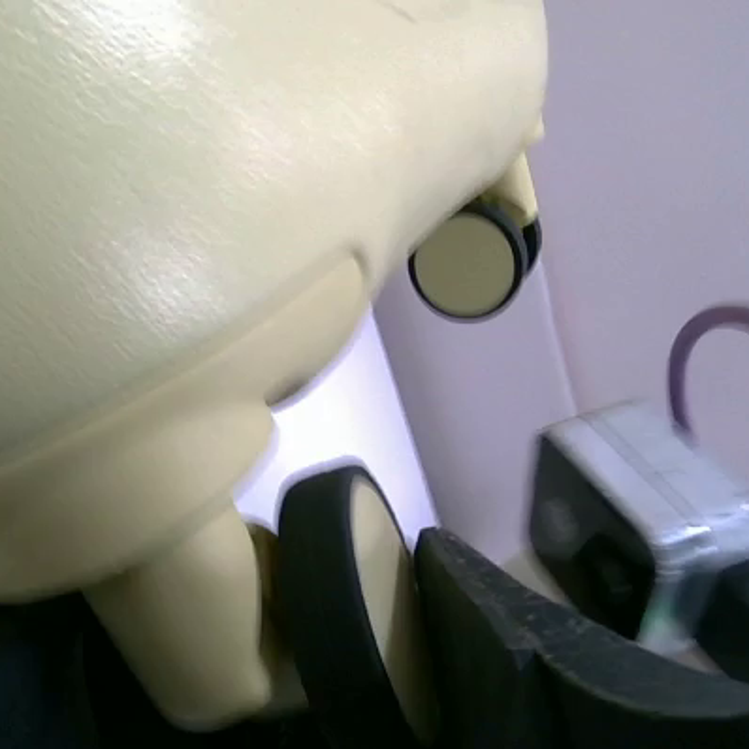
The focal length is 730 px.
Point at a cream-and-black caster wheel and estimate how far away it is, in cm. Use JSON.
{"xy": [471, 264], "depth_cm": 34.1}
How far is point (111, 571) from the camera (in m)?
0.089
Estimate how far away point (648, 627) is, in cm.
14.6
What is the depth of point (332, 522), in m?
0.114
